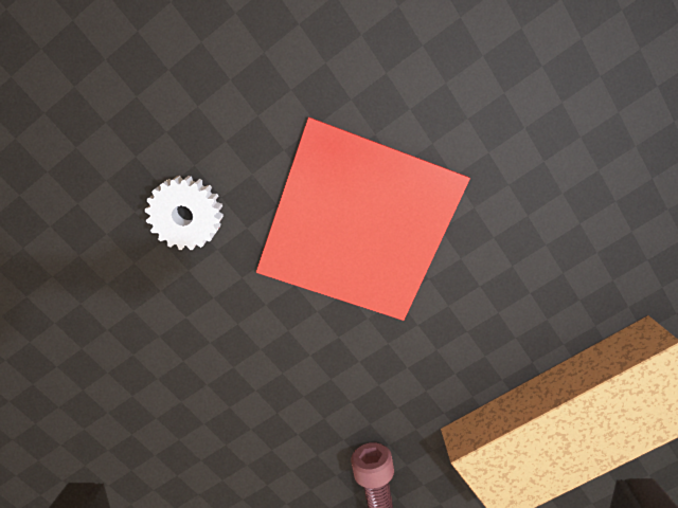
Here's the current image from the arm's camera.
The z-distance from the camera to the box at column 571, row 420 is 35 centimeters.
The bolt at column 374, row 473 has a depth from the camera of 37 centimeters.
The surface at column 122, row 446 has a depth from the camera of 40 centimeters.
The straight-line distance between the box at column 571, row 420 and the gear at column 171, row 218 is 30 centimeters.
